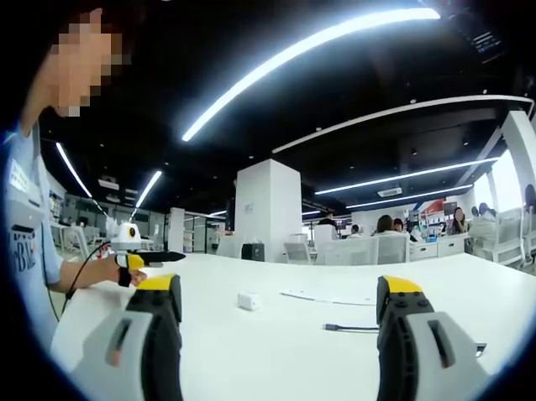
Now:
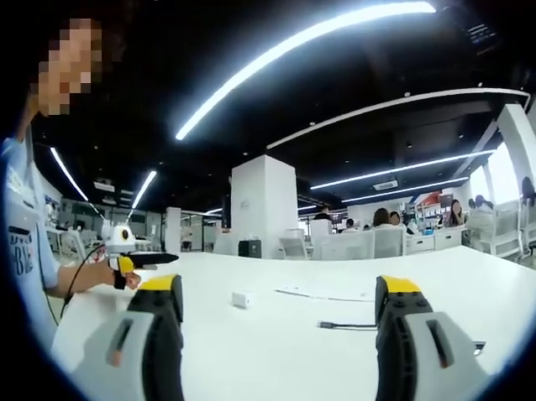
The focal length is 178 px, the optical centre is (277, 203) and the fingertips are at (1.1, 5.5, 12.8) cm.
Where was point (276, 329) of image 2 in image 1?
[282, 330]
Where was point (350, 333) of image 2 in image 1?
[354, 335]
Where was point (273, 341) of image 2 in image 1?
[279, 342]
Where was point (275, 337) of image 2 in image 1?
[281, 338]
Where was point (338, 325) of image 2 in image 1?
[343, 327]
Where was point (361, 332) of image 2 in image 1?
[365, 334]
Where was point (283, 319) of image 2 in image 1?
[288, 321]
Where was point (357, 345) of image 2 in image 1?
[360, 347]
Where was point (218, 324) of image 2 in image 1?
[224, 324]
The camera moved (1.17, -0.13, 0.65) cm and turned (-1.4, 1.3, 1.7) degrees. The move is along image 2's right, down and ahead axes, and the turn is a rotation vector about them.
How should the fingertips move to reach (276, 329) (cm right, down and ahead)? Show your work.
In image 1: (282, 330)
Lens distortion: too large to triangulate
Depth by eye ≈ 25.0 cm
Right of the camera ≈ -0.2 cm
Down from the camera ≈ 21.9 cm
From the fingertips = (right, down, depth) − fingertips = (-0.2, 21.9, 25.0) − (1.1, 5.5, 12.8) = (-1.3, 16.4, 12.2) cm
Is that point where the fingertips would close? no
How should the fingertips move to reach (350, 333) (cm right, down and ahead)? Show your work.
In image 1: (354, 335)
Lens distortion: too large to triangulate
Depth by eye ≈ 20.3 cm
Right of the camera ≈ 11.3 cm
Down from the camera ≈ 20.3 cm
From the fingertips = (right, down, depth) − fingertips = (11.3, 20.3, 20.3) − (1.1, 5.5, 12.8) = (10.2, 14.8, 7.5) cm
Is that point where the fingertips would close? no
